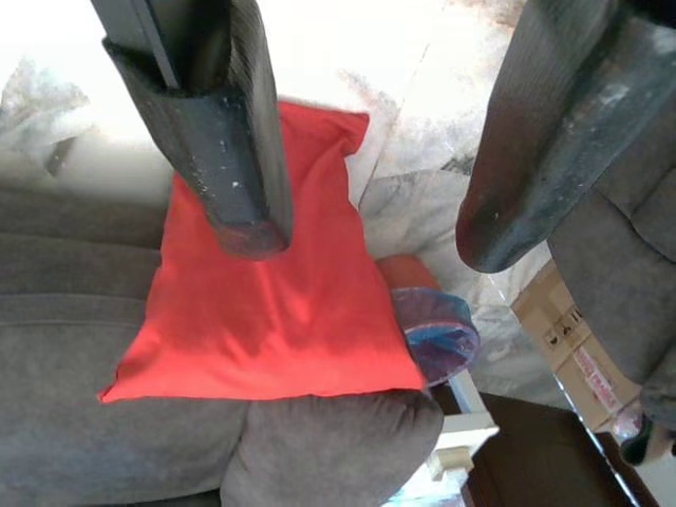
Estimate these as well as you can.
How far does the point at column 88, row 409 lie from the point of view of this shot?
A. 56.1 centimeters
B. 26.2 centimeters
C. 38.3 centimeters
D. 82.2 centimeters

A

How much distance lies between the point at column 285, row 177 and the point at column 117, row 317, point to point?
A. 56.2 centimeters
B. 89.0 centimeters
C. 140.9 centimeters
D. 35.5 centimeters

A

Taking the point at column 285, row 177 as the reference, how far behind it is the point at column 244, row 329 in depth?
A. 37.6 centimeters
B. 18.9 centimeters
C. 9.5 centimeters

A

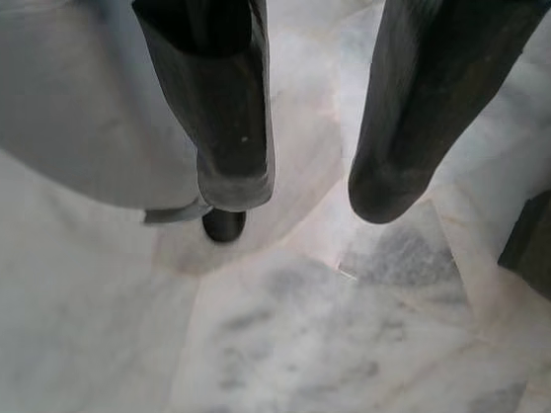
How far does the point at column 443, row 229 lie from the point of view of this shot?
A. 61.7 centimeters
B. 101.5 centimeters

A

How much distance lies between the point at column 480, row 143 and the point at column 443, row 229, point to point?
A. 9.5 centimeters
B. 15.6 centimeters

B

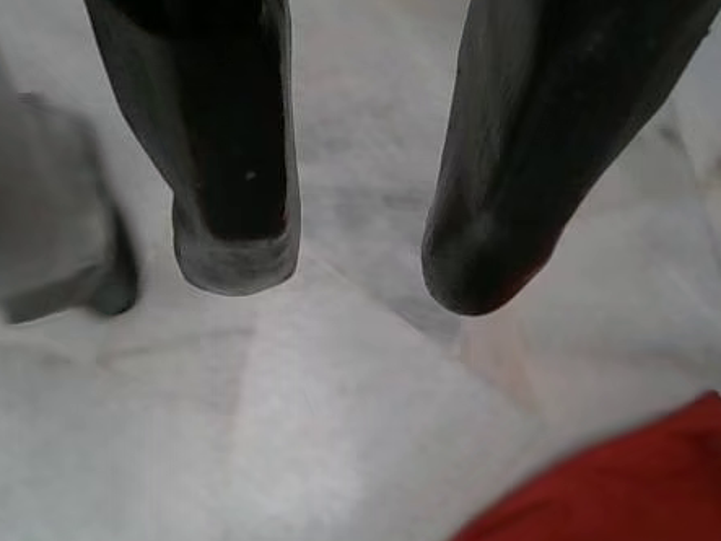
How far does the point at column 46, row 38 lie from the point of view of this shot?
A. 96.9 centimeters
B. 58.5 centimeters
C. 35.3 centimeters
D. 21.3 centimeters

B

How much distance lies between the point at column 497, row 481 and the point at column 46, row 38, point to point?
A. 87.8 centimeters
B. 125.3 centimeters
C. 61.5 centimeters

C

